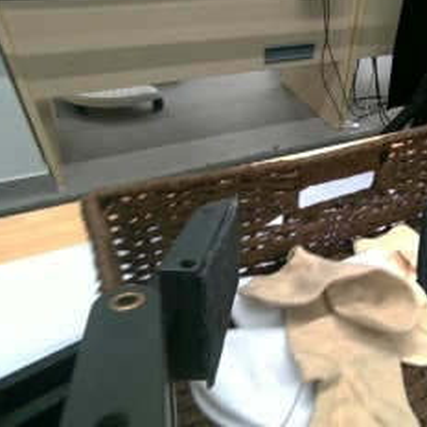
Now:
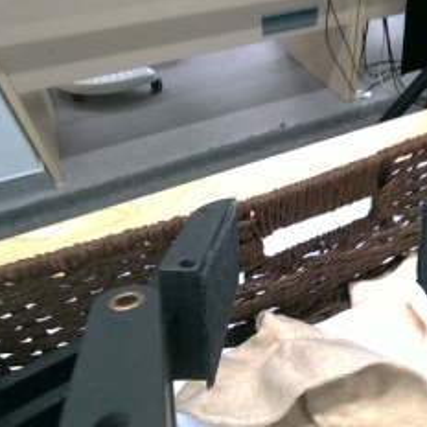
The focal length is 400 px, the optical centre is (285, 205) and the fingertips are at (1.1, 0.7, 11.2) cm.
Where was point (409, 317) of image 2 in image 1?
[398, 261]
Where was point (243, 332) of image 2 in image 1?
[275, 267]
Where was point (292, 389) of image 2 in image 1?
[321, 284]
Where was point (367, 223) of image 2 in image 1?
[370, 192]
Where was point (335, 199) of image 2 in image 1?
[350, 168]
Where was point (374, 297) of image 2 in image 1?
[372, 249]
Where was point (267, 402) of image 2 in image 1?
[303, 293]
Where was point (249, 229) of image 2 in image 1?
[293, 180]
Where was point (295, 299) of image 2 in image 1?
[315, 243]
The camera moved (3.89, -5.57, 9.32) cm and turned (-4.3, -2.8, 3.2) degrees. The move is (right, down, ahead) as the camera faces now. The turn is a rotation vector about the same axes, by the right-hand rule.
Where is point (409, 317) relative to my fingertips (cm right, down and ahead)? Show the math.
In image 1: (398, 261)
Lens distortion: small
Without the rotation = (398, 261) rotated by (4.3, 2.8, -3.2) degrees = (421, 224)
Parallax in y = 224 − 317 = -93 px
Pixels from centre = 224 − 205 = 19 px
Depth = (focal length × move down − pixels from centre × move ahead) ÷ parallax = (400 × (-5.57) − 19 × 9.32) ÷ (-93) = (-2228 − 177.08) ÷ (-93) = -2405.08 ÷ (-93) = 25.9 cm
Right of the camera = (x − centre x) × depth ÷ focal length = (409 − 285) × 25.9 ÷ 400 = 8.0 cm
Down from the camera = (y − centre y) × depth ÷ focal length = (317 − 205) × 25.9 ÷ 400 = 7.3 cm
Offset = (right, down, depth) − fingertips = (8.0, 7.3, 25.9) − (1.1, 0.7, 11.2) = (6.9, 6.6, 14.7) cm
Would closing now pinch that exact spot? no
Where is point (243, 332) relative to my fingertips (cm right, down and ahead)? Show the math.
In image 1: (275, 267)
Lens distortion: small
Without the rotation = (275, 267) rotated by (4.3, 2.8, -3.2) degrees = (297, 236)
Parallax in y = 236 − 332 = -96 px
Pixels from centre = 236 − 205 = 31 px
Depth = (focal length × move down − pixels from centre × move ahead) ÷ parallax = (400 × (-5.57) − 31 × 9.32) ÷ (-96) = (-2228 − 288.92) ÷ (-96) = -2516.92 ÷ (-96) = 26.2 cm
Right of the camera = (x − centre x) × depth ÷ focal length = (243 − 285) × 26.2 ÷ 400 = -2.8 cm
Down from the camera = (y − centre y) × depth ÷ focal length = (332 − 205) × 26.2 ÷ 400 = 8.3 cm
Offset = (right, down, depth) − fingertips = (-2.8, 8.3, 26.2) − (1.1, 0.7, 11.2) = (-3.9, 7.6, 15.0) cm
Would closing now pinch that exact spot? no
